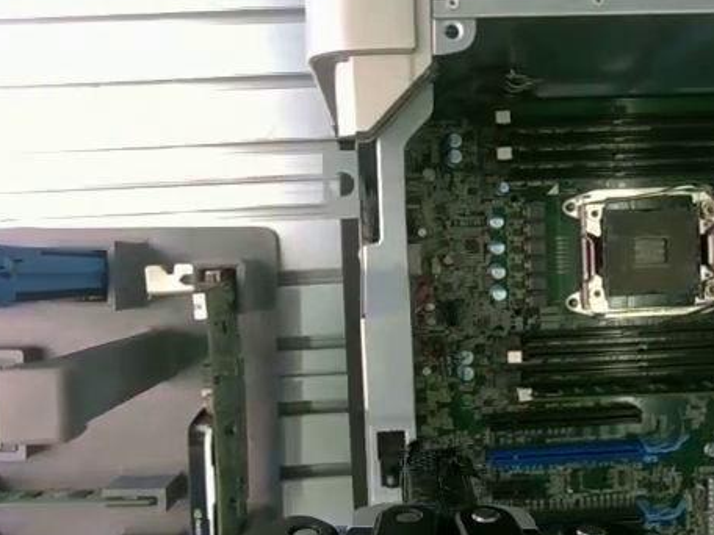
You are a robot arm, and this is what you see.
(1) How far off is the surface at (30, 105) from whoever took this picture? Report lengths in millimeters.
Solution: Somewhere near 389 mm.
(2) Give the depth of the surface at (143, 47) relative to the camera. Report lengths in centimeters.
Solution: That's 38.4 cm.
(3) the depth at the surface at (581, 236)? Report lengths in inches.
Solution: The surface at (581, 236) sits about 13.7 in away.
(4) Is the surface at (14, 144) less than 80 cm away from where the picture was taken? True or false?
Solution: True.
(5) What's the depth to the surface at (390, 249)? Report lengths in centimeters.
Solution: Estimated at 22.3 cm.
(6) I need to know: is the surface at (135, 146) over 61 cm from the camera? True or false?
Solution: False.
